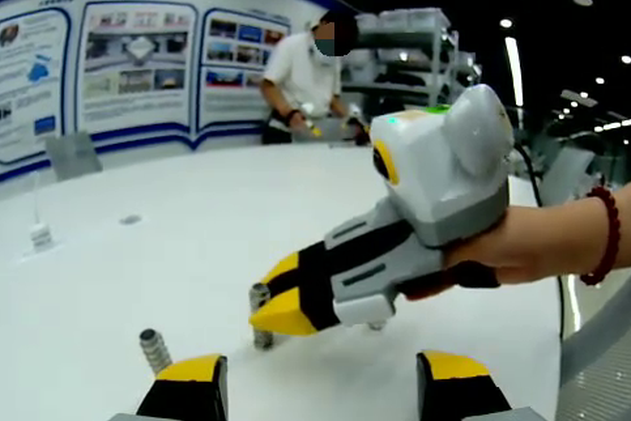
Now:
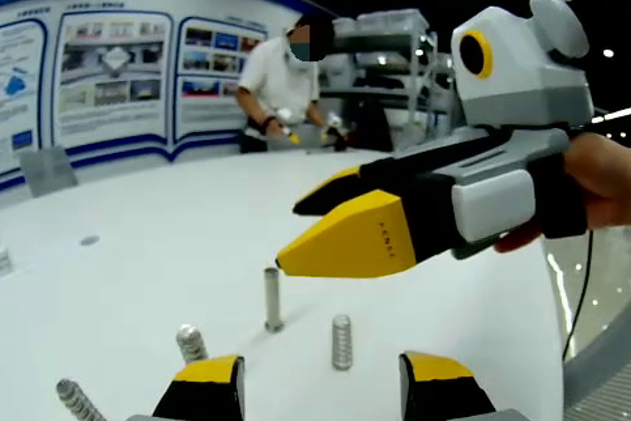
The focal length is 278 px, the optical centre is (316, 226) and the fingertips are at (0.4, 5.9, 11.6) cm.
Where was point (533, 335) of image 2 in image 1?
[536, 316]
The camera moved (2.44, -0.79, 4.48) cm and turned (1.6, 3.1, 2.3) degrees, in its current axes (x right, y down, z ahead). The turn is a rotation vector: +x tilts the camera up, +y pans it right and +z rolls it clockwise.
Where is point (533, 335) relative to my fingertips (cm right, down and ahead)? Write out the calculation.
Match in image 1: (536, 316)
Lens distortion: too large to triangulate
Estimated depth ~ 20.3 cm
Right of the camera ~ 22.2 cm
Down from the camera ~ 11.2 cm
From the fingertips = (right, down, depth) - fingertips = (22.2, 11.2, 20.3) - (0.4, 5.9, 11.6) = (21.8, 5.3, 8.7) cm
Would the fingertips close on that exact spot? no
